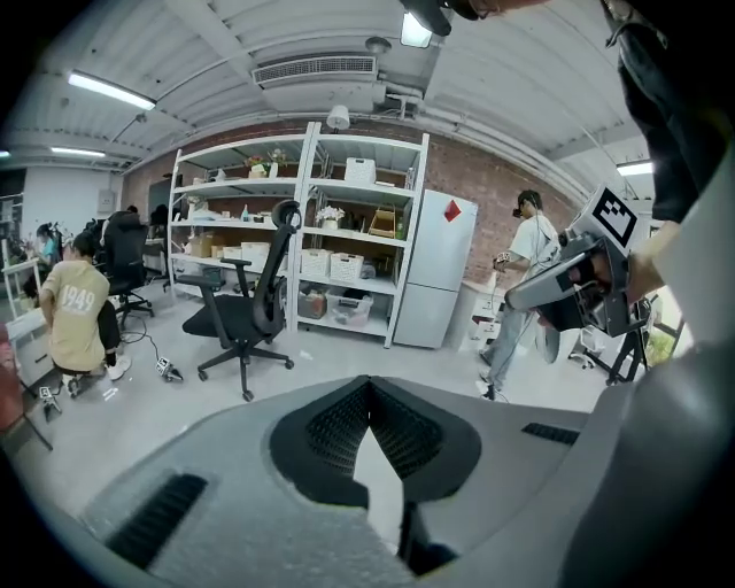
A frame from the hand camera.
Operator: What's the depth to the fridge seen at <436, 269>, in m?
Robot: From the lens, the fridge seen at <436, 269> is about 1.51 m away.
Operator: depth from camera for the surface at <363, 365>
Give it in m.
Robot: The picture puts the surface at <363, 365> at a depth of 1.38 m.
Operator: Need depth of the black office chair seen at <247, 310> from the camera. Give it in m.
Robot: From the viewpoint of this photo, the black office chair seen at <247, 310> is 0.97 m away.
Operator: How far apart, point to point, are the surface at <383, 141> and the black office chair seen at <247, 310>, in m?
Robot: Taking depth into account, the surface at <383, 141> and the black office chair seen at <247, 310> are 1.65 m apart.
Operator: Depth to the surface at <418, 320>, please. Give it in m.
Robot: The surface at <418, 320> has a depth from the camera of 1.65 m.
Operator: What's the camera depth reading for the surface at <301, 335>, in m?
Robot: The estimated depth of the surface at <301, 335> from the camera is 1.63 m.
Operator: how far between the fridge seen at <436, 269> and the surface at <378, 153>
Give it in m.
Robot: From the fridge seen at <436, 269> to the surface at <378, 153> it is 1.24 m.
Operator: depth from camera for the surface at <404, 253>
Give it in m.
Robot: Looking through the camera, the surface at <404, 253> is about 1.43 m away.
